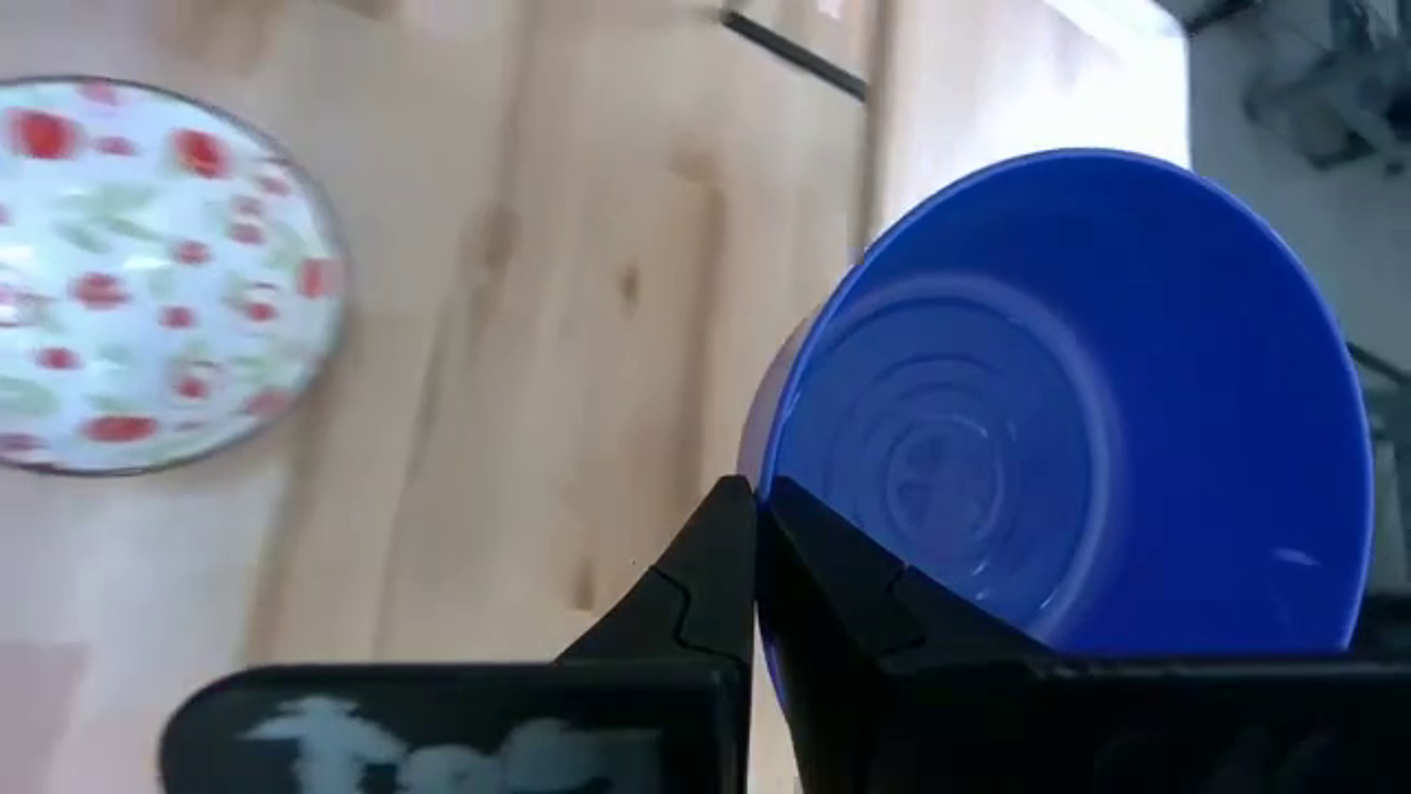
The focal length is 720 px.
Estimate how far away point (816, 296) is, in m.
0.418
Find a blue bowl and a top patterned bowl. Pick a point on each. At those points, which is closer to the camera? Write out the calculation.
Blue bowl: pixel (1061, 398), depth ~ 15.5 cm
Top patterned bowl: pixel (173, 256), depth ~ 25.4 cm
Depths: 15.5 < 25.4
Answer: blue bowl
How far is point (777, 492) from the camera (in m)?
0.098
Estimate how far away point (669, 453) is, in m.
0.355
